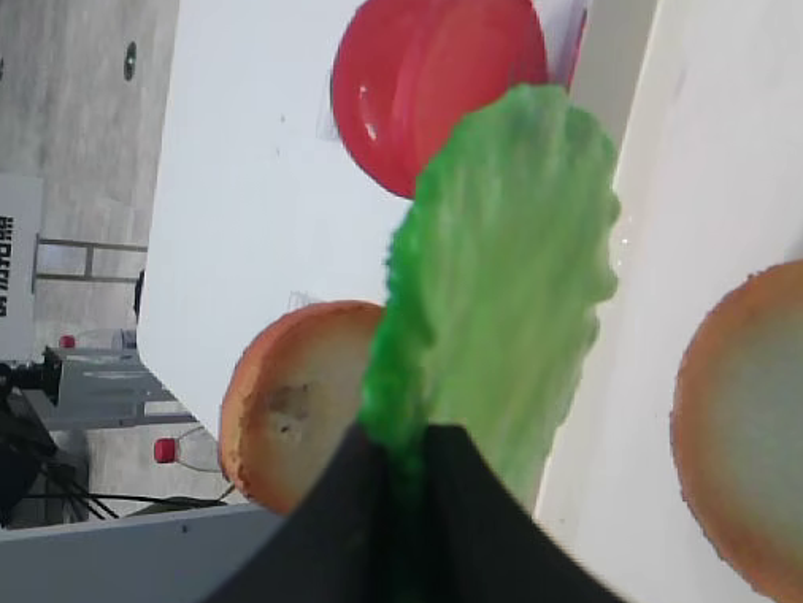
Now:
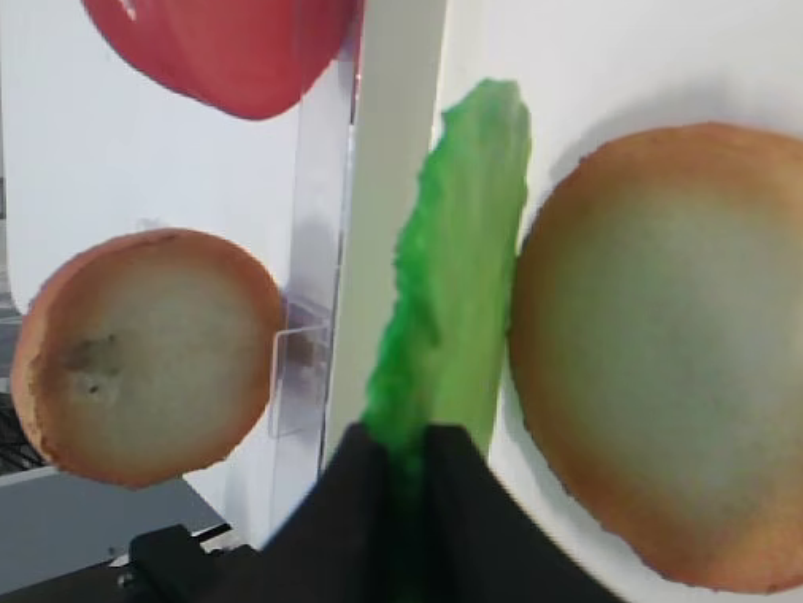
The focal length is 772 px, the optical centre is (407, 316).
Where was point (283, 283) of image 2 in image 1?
hidden
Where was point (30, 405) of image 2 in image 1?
[237, 436]
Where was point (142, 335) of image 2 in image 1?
[326, 388]
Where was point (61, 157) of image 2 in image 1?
[214, 232]
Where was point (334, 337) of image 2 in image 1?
hidden
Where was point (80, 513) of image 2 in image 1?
[148, 566]
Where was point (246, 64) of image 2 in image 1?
hidden
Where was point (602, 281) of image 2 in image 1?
[767, 377]
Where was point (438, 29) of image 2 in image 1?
[615, 160]
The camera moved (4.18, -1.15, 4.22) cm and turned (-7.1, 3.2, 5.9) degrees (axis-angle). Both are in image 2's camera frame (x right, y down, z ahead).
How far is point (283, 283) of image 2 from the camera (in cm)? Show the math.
Match in image 1: hidden, so can't triangulate
Depth by eye ≈ 31.0 cm
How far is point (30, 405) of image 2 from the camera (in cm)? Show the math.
Match in image 1: (237, 436)
Lens distortion: small
Corrected for the turn = (237, 436) rotated by (7.1, -3.2, -5.9) degrees = (202, 359)
Disparity in x = 202 − 30 = 172 px
Pixels from centre = 202 − 407 = -205 px
Depth = (focal length × move right − pixels from centre × move ahead) / disparity = (772 × 4.18 − (-205) × 4.22) / 172 = (3226.96 − (-865.1)) / 172 = 4092.06 / 172 = 23.8 cm
